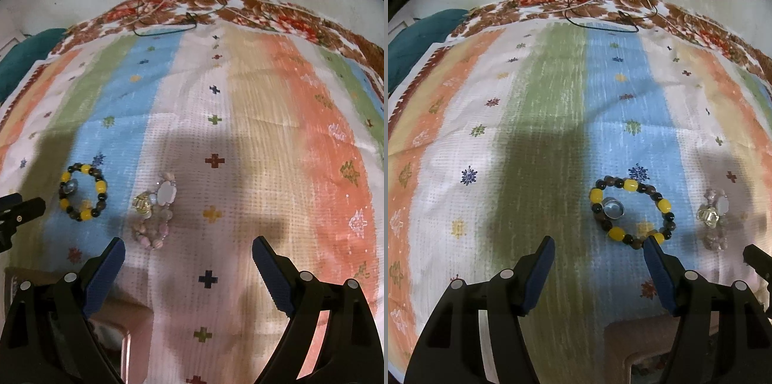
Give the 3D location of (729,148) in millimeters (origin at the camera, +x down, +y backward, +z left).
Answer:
(-68, -196, -219)

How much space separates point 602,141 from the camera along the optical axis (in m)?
0.19

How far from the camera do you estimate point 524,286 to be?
71 millimetres

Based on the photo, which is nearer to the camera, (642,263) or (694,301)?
(694,301)

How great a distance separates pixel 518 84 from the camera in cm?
22.2

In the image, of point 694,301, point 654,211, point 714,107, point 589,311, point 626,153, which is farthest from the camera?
point 714,107

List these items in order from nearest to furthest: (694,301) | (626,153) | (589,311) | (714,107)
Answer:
1. (694,301)
2. (589,311)
3. (626,153)
4. (714,107)

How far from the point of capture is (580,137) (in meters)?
0.19

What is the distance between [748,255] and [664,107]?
209 mm

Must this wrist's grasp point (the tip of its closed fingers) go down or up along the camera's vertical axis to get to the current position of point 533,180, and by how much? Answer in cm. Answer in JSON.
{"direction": "up", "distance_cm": 4.8}

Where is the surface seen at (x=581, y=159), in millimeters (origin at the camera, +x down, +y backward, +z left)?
(-34, -184, -1)

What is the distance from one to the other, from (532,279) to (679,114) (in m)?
0.26

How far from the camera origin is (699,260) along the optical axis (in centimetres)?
14.9

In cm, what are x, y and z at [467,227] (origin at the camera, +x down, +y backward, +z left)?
(3.4, -15.2, 11.2)

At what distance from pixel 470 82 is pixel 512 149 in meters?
0.19

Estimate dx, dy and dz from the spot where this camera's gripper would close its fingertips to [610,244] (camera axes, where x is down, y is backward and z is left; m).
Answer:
(0.010, -0.026, -0.014)

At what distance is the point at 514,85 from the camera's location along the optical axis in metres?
0.22

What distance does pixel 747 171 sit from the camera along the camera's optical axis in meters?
0.18

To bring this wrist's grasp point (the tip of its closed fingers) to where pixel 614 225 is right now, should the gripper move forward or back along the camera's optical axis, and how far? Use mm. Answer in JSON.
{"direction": "forward", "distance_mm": 33}

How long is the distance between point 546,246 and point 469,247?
9.9 cm

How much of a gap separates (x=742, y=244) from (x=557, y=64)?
0.37m

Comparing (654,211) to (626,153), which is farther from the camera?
(626,153)

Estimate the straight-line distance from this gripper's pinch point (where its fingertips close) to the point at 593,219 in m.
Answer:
0.04

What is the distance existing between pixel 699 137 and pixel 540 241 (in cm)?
23.1

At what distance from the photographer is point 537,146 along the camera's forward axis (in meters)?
0.19

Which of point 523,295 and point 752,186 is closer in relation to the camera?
point 523,295

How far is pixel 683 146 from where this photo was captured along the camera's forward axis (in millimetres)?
192
